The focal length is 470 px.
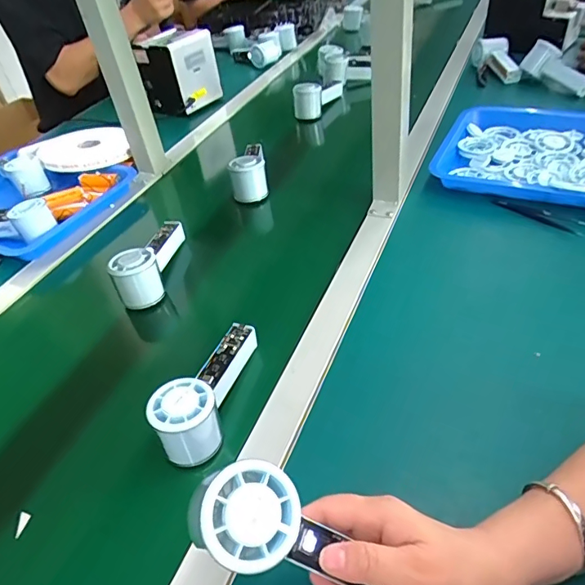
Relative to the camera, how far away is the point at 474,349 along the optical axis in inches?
32.15

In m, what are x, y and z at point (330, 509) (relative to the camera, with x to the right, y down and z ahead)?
(0.025, 0.142, 0.312)

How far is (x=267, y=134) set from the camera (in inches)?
58.63

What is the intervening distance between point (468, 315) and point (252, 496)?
23.61 inches

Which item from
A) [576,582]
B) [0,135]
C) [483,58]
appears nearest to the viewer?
[576,582]

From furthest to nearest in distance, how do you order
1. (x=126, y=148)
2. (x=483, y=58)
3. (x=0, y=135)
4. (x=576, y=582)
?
1. (x=0, y=135)
2. (x=483, y=58)
3. (x=126, y=148)
4. (x=576, y=582)

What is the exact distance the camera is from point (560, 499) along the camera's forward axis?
0.32m

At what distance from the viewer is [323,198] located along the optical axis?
0.76m

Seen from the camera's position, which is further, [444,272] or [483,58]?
[483,58]

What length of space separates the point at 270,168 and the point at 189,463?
1313mm

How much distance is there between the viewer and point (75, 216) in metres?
0.75

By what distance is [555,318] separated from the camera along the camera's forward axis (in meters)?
0.72

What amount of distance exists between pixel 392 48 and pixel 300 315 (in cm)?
56.7

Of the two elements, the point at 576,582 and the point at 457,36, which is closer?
the point at 576,582

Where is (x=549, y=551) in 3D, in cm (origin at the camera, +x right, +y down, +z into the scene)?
(15.9, 16.1, 29.4)

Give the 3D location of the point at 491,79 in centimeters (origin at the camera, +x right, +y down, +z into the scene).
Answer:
(40.3, -43.1, 96.2)

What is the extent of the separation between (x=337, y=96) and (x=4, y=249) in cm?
71.2

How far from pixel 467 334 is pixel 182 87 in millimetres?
746

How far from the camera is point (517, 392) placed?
834 millimetres

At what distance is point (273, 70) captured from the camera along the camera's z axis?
1.22 m

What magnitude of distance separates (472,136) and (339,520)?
0.68 metres

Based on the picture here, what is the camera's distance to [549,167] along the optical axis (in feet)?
2.30

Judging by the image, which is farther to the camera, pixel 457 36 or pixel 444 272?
pixel 457 36
